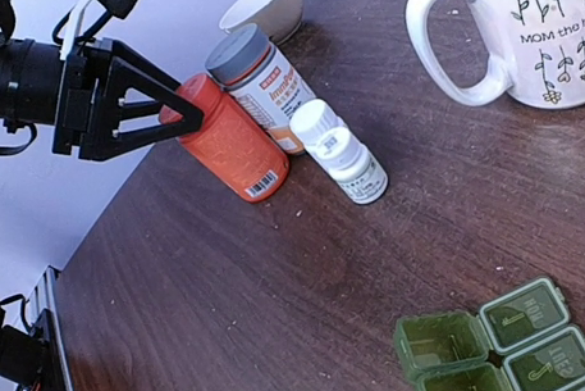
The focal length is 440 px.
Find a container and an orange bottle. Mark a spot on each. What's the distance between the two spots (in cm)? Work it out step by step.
Container: at (246, 64), depth ≈ 29.7 cm
Orange bottle: at (232, 145), depth ≈ 31.6 cm
Gap across the image ≈ 5.8 cm
Depth gap = 31.6 - 29.7 = 1.9 cm
Straight-line distance = sqrt(gap across the image^2 + depth gap^2) = sqrt(5.8^2 + 1.9^2) = 6.1 cm
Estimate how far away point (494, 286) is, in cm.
21.3
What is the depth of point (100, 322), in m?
0.407
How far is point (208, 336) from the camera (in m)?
0.307
